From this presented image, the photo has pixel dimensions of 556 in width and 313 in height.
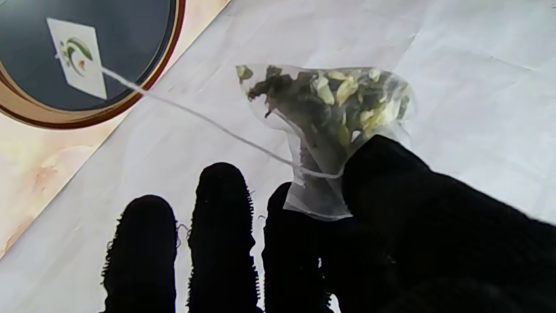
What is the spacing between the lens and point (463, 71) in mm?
426

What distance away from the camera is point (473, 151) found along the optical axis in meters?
0.377

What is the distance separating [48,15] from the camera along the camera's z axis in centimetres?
12.9

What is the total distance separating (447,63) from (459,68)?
0.015 meters

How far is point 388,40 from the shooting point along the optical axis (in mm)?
459

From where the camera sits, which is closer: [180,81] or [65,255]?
[65,255]

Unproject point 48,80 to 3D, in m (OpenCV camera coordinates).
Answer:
(-0.084, -0.028, 0.140)

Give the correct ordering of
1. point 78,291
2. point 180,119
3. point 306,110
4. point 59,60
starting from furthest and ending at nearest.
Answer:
point 180,119 → point 78,291 → point 59,60 → point 306,110

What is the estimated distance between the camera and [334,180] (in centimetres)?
9.9

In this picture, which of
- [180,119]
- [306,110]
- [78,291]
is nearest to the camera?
[306,110]

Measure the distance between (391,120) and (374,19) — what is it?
1.413 feet

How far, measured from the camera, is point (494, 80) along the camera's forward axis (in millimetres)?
415

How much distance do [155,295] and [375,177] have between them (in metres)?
0.065

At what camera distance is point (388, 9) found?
48.6 cm

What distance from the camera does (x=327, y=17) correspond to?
0.492m

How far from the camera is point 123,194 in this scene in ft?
1.261

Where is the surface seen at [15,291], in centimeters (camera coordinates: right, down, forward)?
(-24.5, 12.6, 34.7)

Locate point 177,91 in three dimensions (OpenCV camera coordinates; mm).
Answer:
(-124, -80, 464)

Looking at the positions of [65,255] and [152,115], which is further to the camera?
[152,115]

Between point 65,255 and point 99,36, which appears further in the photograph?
point 65,255

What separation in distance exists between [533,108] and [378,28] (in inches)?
7.98

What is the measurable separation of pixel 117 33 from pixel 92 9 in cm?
1.6

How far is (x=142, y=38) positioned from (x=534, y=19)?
0.486m
